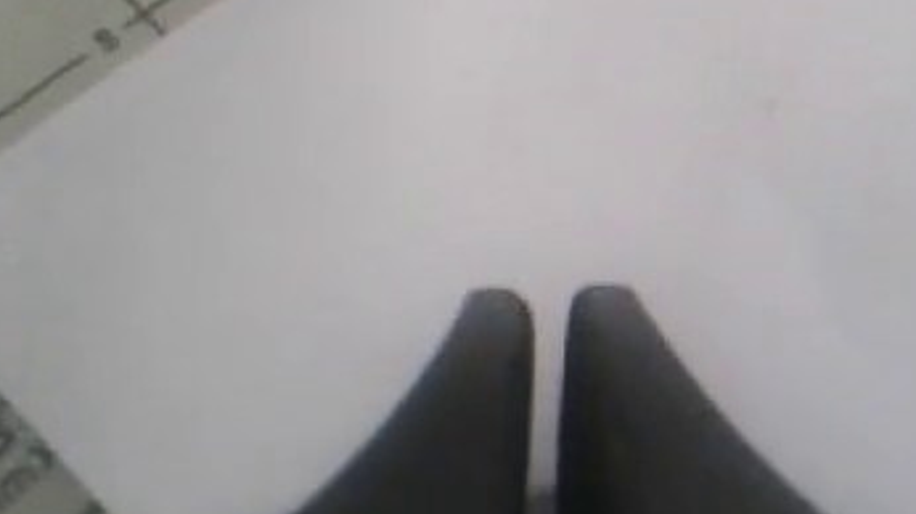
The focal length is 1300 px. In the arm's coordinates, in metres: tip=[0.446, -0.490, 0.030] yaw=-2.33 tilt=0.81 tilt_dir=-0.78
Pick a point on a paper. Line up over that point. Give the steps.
Paper: pixel (652, 67)
Spot straight below the gripper: (579, 463)
Gap right in the image ~ 0.009 m
Gap up in the image ~ 0.046 m
Image right, in the arm's axes = (cos(yaw), sin(yaw)) = (cos(-2.33), sin(-2.33)) = (-0.688, -0.725)
Image up, in the arm's axes = (-sin(yaw), cos(yaw)) = (0.725, -0.688)
Move = gap right * image right + gap up * image up = 0.009 * (-0.688, -0.725) + 0.046 * (0.725, -0.688) = (0.027, -0.038) m
Goal = tip + move = (0.446, -0.490) + (0.027, -0.038) = (0.473, -0.528) m
Distance to move = sqrt(0.027**2 + (-0.038)**2) = 0.047 m
Already lined up (within 0.02 m)? 0.047 >= 0.02, so no
